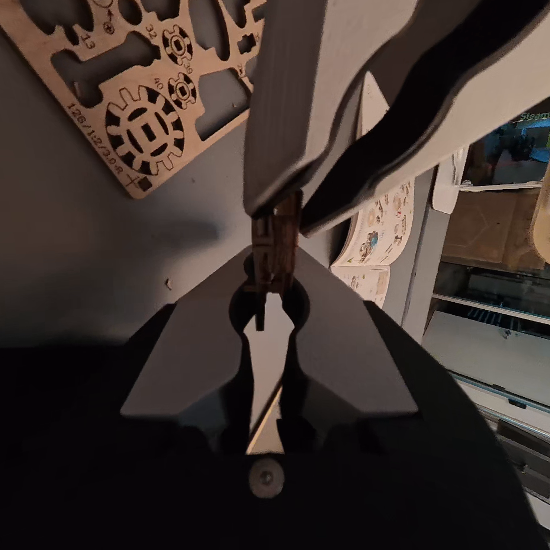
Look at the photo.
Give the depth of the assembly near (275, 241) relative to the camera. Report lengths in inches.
3.4 in
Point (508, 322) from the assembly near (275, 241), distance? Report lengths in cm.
526.6 cm
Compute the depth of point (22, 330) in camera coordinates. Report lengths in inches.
3.8 in
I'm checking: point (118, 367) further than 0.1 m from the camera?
No
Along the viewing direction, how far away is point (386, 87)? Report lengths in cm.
8.8 cm
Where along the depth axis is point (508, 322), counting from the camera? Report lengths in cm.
419.6 cm
